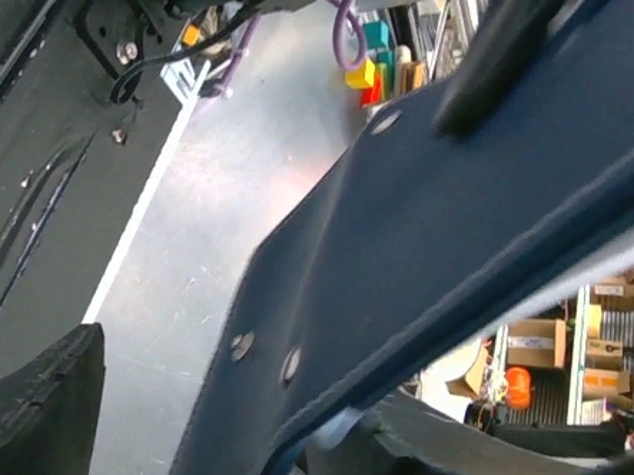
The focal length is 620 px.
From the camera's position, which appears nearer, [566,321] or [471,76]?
[471,76]

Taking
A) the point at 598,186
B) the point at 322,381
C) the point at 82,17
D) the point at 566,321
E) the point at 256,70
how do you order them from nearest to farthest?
the point at 598,186, the point at 322,381, the point at 82,17, the point at 256,70, the point at 566,321

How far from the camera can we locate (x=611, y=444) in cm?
88.7

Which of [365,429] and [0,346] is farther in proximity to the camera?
[0,346]

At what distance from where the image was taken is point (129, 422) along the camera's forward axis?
1.323ft

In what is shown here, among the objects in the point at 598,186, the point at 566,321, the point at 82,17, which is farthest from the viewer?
the point at 566,321

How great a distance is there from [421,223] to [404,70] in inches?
29.79

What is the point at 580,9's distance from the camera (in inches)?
3.61

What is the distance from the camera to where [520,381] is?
3.82 meters

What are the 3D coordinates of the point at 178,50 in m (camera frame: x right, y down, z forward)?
(-0.101, -0.135, 0.439)

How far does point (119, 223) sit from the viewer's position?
39.2 cm

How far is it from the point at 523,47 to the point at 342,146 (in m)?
0.65

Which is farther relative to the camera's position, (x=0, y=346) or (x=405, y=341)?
(x=0, y=346)

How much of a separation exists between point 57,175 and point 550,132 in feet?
1.06

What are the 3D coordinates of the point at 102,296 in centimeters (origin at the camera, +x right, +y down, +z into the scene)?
(-13.8, 3.8, 37.8)

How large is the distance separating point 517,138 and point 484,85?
0.045 ft

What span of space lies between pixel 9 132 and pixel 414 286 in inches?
11.83

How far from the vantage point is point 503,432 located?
95.6cm

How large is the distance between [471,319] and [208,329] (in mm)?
435

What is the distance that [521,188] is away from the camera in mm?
78

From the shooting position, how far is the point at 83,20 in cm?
35.7

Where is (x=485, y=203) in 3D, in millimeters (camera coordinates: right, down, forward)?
(21, -4, 83)

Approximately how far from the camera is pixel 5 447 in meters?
0.07
